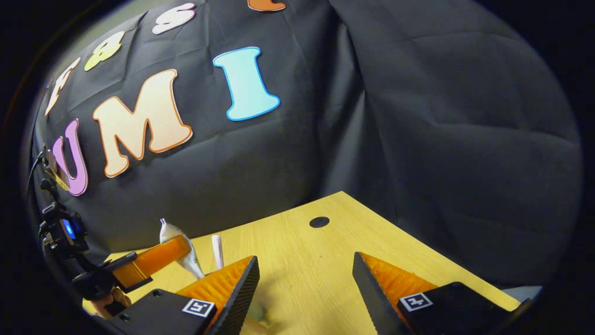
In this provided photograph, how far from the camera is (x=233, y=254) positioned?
393mm

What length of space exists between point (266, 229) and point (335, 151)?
0.392 m

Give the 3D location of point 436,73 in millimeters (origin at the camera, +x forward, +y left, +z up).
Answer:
(395, -431, 351)

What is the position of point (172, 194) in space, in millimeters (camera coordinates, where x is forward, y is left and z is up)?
(483, 388, -87)

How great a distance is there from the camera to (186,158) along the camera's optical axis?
19.30 inches

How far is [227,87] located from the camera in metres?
0.522

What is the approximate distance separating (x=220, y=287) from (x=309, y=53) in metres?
0.768

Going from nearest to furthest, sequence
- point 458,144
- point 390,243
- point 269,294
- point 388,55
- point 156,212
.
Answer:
1. point 269,294
2. point 390,243
3. point 458,144
4. point 156,212
5. point 388,55

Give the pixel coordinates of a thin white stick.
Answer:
(217,251)

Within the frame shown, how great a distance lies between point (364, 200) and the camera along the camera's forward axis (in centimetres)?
72.3

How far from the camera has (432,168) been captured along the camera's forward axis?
51.8 centimetres

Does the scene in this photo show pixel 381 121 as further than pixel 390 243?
Yes

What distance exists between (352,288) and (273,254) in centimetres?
19.8

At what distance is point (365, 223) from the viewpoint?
0.388 metres

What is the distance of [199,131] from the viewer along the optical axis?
50.3 centimetres

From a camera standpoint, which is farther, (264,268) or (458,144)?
(458,144)

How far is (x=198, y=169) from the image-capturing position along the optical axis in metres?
0.506

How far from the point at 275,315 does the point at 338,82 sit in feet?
2.595
